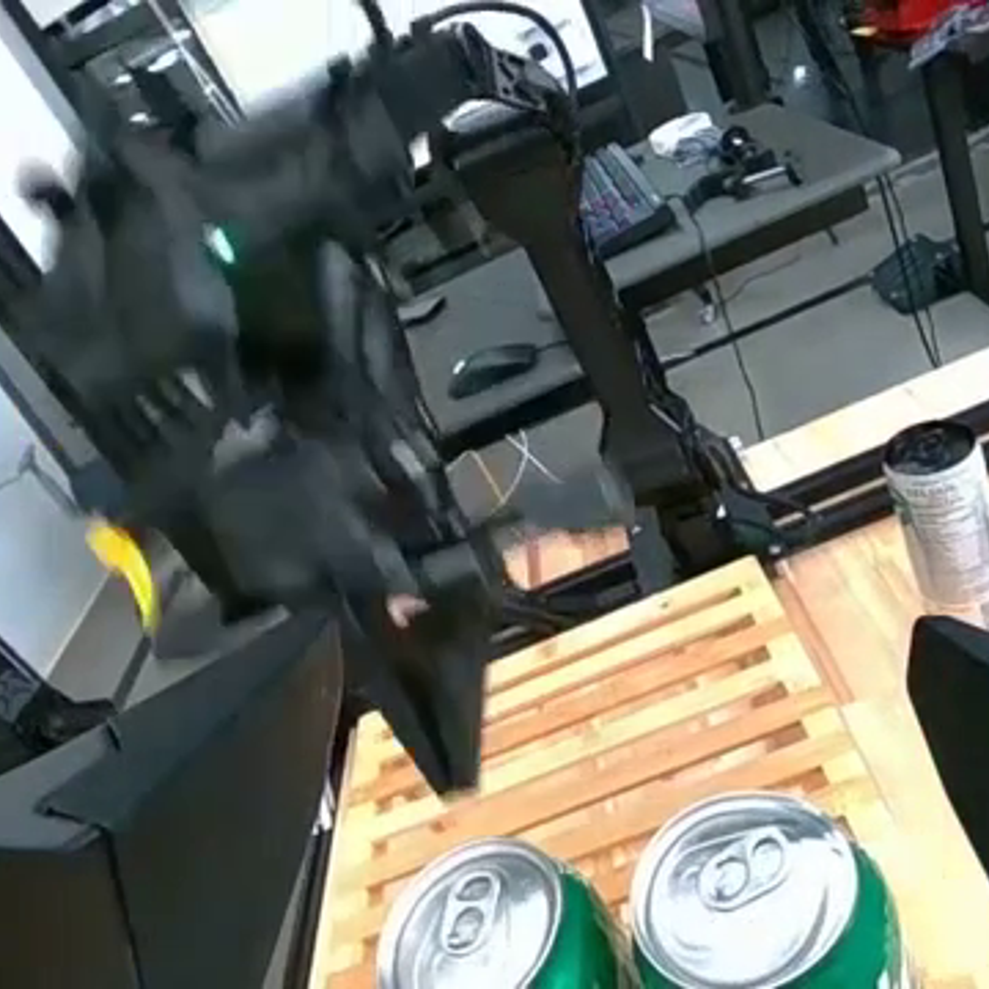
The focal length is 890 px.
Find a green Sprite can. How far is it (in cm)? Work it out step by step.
Position in the image: (762, 910)
Opposite edges: (633, 890), (885, 890)
Span in the image = 885 - 633 = 252 px
Real span ≈ 5.8 cm
Depth = focal length * real span / span in the image = 890 * 5.8 / 252 = 20.5 cm
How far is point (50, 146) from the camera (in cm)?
314.9
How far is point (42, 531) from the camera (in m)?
2.924
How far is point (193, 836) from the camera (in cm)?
6.9
